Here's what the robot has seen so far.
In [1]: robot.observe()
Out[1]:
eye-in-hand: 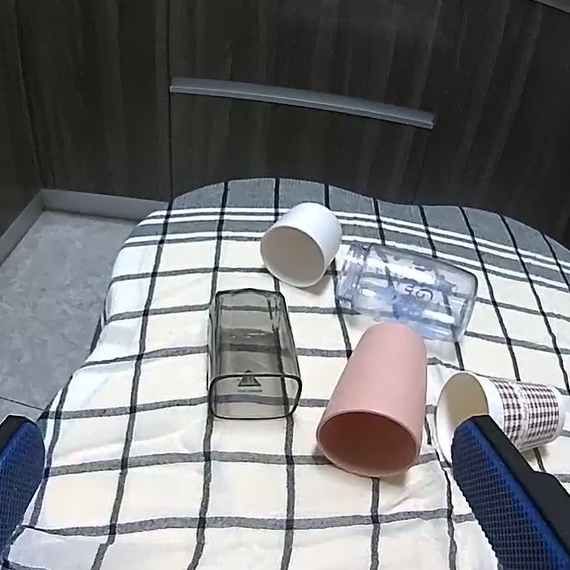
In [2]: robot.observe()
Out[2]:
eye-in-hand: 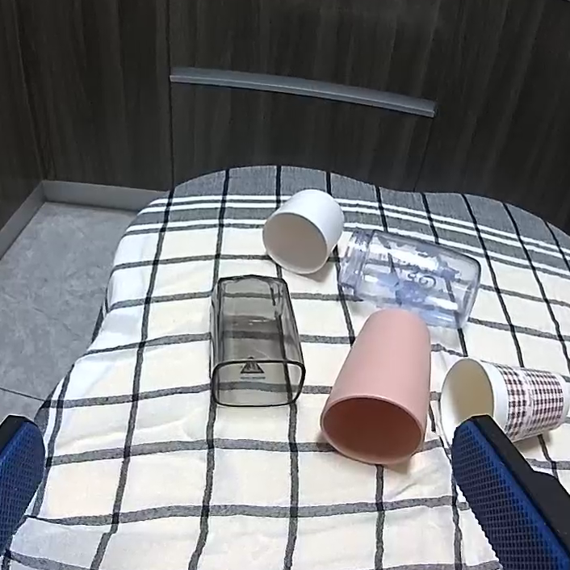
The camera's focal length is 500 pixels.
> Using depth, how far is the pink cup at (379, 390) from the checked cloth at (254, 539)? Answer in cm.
12.7 centimetres
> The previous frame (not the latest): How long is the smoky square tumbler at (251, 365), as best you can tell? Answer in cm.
10.7 centimetres
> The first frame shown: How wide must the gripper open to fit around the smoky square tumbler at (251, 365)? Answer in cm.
7.4 centimetres
